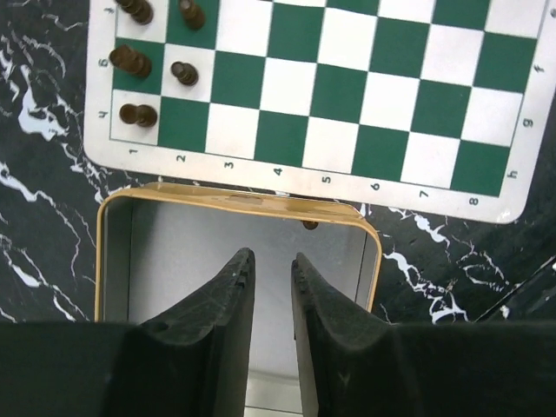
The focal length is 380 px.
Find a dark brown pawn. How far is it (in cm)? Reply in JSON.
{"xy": [129, 60], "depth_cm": 24.5}
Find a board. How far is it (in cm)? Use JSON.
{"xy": [372, 102], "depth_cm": 26.9}
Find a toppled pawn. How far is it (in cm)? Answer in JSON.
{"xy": [182, 69], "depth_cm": 25.8}
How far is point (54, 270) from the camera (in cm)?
30.9
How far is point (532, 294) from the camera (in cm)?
29.1
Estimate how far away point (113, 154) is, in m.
0.287
